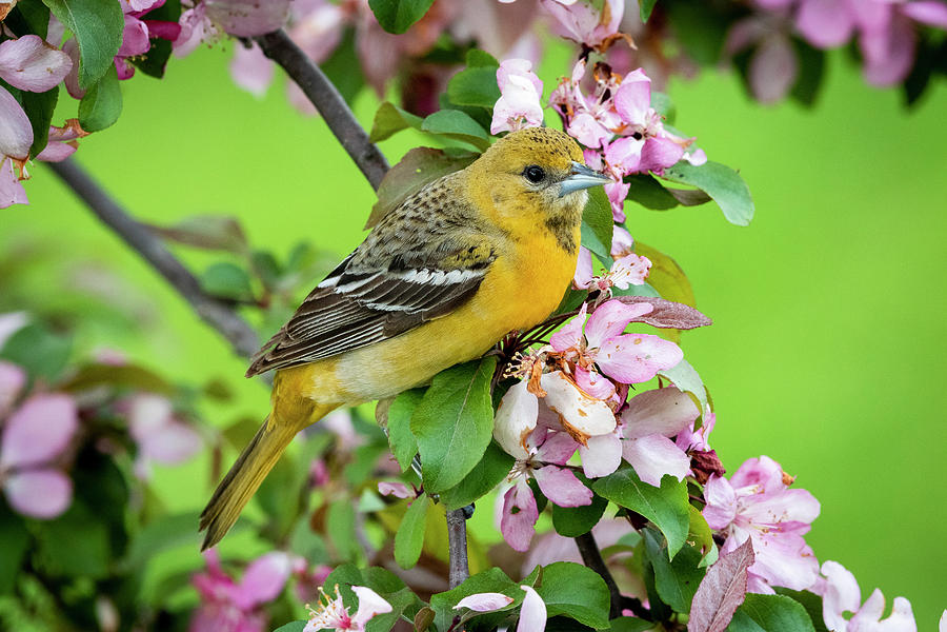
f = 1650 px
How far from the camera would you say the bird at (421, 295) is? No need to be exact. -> Along the camera's viewing axis, the bird at (421, 295) is 55cm out.
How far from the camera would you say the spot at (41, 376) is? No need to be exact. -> Along the camera's viewing axis, the spot at (41, 376) is 65cm out.
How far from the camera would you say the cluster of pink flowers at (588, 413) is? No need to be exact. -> Along the camera's viewing axis, the cluster of pink flowers at (588, 413) is 46cm out.
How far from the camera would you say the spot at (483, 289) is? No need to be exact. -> Along the camera's viewing axis, the spot at (483, 289) is 54cm out.
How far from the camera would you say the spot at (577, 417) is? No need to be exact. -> Along the camera's viewing axis, the spot at (577, 417) is 46cm out.
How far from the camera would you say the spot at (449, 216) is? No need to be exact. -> Along the camera's viewing axis, the spot at (449, 216) is 57cm out.
